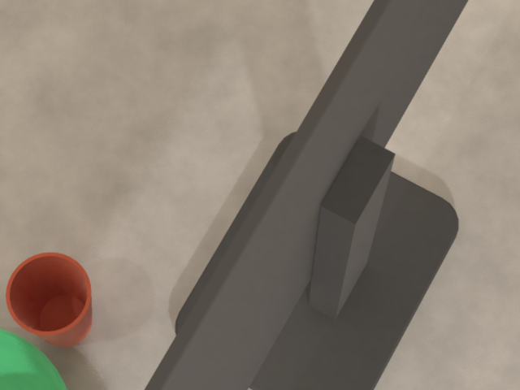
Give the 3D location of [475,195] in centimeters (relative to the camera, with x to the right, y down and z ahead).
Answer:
(18.4, 0.0, 119.3)

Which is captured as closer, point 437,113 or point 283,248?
point 283,248

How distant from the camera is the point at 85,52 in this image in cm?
123.5

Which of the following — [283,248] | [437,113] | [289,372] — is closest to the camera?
[283,248]

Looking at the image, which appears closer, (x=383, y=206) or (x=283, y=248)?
(x=283, y=248)

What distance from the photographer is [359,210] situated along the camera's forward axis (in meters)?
0.895

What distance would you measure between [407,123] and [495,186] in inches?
3.67

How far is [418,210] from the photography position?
1178 mm

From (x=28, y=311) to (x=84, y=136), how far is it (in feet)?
0.567

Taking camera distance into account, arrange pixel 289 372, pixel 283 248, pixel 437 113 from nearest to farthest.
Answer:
pixel 283 248 < pixel 289 372 < pixel 437 113

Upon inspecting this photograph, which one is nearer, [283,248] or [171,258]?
[283,248]

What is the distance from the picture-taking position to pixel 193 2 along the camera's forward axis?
4.100 feet

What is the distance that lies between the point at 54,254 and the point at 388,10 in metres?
0.426

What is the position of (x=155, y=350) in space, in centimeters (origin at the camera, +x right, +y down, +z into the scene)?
(-8.6, 12.8, 115.2)

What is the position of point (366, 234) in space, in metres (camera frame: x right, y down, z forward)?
(0.076, 0.028, 1.009)

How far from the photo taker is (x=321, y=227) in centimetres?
93.7

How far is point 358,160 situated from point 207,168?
0.314m

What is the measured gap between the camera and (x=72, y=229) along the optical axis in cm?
118.4

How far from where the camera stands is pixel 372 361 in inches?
44.81

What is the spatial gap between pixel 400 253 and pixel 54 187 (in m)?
0.300

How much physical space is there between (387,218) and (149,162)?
21.0 centimetres

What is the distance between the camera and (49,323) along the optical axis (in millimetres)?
1155

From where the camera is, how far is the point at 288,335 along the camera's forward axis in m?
1.145
